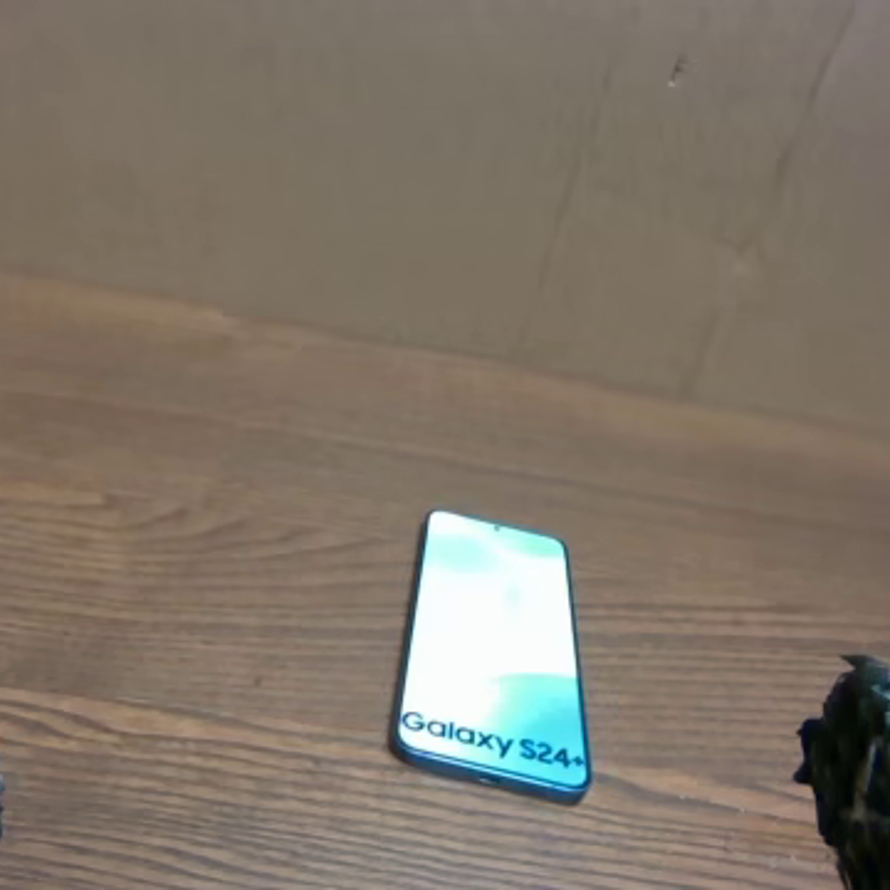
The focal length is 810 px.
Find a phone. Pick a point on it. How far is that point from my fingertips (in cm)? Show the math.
Where the fingertips would meet: at (374, 731), depth ≈ 9.5 cm
Phone: at (488, 720), depth ≈ 30.1 cm
Ahead = object depth - fingertip depth = 30.1 - 9.5 = 20.6 cm
Right of the fingertips ≈ 4.1 cm
Down from the fingertips ≈ 6.9 cm
Straight-line distance = √(ahead² + right² + down²) = √(20.6² + 4.1² + 6.9²) = 22.1 cm
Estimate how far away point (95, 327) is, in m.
0.53
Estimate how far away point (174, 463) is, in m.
0.42
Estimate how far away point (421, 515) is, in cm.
43.1
